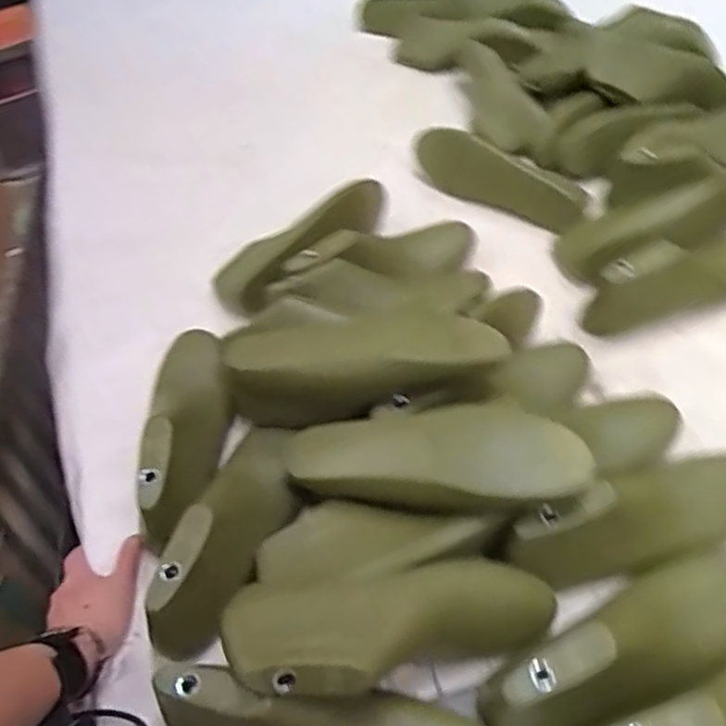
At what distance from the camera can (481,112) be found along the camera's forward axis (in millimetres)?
1119

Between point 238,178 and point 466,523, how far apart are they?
29.87 inches

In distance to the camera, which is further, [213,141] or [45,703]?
[213,141]

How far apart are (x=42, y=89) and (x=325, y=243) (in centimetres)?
145.1

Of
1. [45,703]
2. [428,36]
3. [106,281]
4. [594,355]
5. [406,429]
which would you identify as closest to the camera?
[45,703]

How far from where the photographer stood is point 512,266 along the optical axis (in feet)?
2.879

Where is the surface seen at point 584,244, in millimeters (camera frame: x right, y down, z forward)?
(277, -149, 863)

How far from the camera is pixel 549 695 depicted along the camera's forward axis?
467mm

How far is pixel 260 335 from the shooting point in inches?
25.55

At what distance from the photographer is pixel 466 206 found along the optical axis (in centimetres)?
95.2

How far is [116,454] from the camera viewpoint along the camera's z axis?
71.3 cm

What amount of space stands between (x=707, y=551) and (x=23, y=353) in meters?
0.748

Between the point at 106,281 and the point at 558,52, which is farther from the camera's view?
the point at 558,52

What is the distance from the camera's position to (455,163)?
95.7 cm

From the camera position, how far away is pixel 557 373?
0.707m

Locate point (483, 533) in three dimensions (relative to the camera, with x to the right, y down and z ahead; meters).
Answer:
(0.097, 0.137, 0.552)

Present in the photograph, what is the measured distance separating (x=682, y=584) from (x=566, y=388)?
0.214 meters

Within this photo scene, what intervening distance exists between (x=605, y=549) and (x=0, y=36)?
198.7cm

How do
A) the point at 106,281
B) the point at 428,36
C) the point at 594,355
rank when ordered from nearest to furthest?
the point at 594,355 < the point at 106,281 < the point at 428,36

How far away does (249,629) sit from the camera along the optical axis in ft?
1.520

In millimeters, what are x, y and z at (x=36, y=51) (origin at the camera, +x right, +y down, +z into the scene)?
(-849, -811, 1796)

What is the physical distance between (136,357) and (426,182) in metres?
0.470

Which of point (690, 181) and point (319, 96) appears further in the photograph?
point (319, 96)
